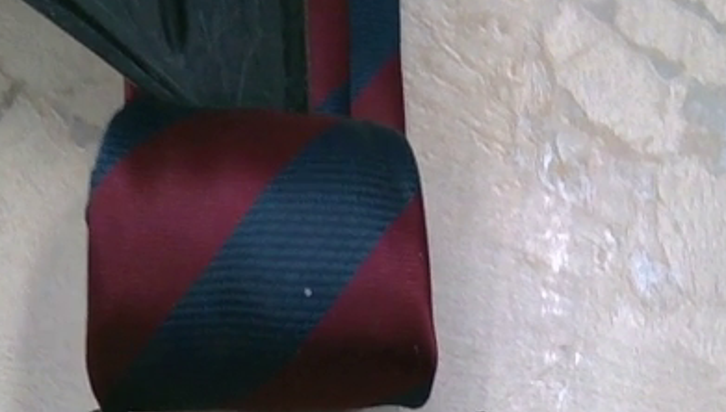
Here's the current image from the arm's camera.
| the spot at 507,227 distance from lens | 7.3in |
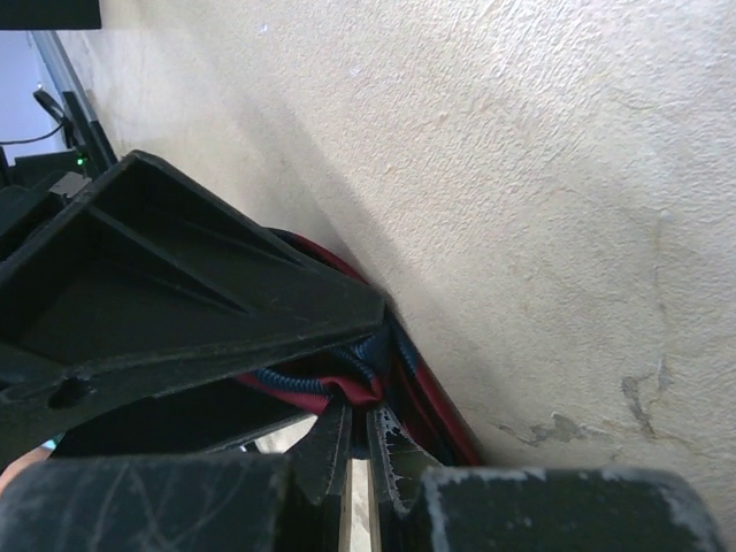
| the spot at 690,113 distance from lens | 2.8in |
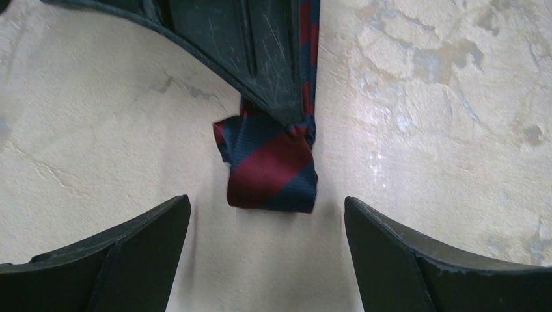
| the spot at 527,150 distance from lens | 6.7in |
